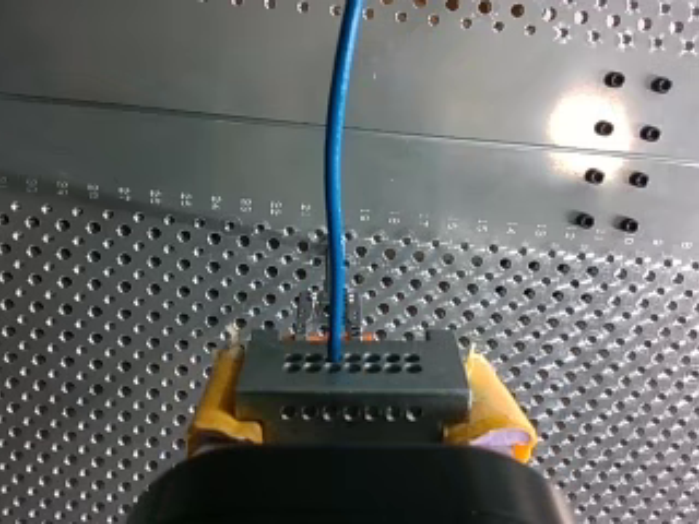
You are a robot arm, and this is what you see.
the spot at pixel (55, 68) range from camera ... 41.2 cm
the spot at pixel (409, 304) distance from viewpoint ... 46.0 cm
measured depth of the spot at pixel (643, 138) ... 43.0 cm
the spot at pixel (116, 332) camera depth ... 46.1 cm
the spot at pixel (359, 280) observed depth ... 45.6 cm
